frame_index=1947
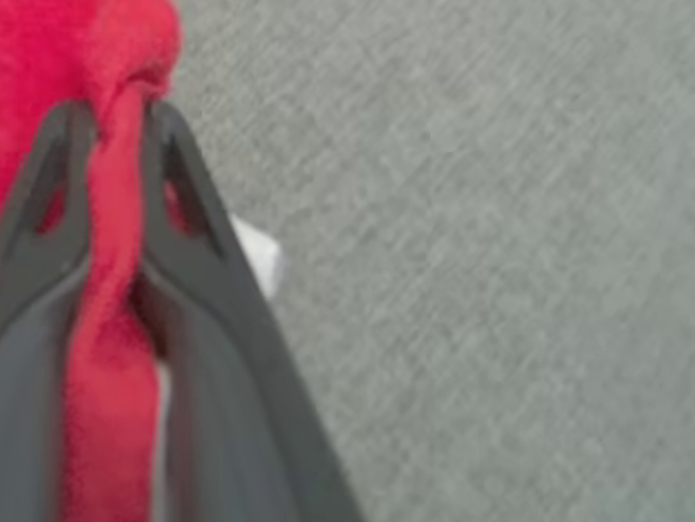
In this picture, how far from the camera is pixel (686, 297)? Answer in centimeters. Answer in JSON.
{"answer_cm": 18.5}
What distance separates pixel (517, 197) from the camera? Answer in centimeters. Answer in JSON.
{"answer_cm": 16.7}
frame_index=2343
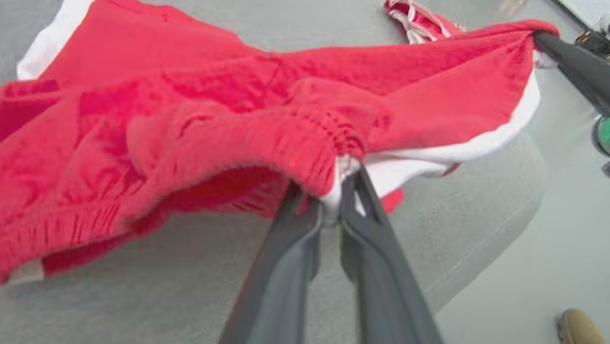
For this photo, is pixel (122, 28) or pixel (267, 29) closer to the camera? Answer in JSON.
{"answer": "pixel (122, 28)"}
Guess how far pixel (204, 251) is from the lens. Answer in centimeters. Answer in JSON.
{"answer_cm": 24.9}
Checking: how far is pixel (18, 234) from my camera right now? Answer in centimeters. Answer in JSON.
{"answer_cm": 17.6}
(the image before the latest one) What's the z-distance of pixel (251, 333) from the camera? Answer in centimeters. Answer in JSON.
{"answer_cm": 7.6}
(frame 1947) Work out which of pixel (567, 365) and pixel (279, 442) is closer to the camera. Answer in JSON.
{"answer": "pixel (279, 442)"}
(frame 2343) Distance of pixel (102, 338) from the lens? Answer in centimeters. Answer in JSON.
{"answer_cm": 20.4}
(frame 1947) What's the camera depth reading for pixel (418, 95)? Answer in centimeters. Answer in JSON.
{"answer_cm": 16.0}
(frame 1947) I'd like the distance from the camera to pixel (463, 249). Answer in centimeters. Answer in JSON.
{"answer_cm": 15.9}
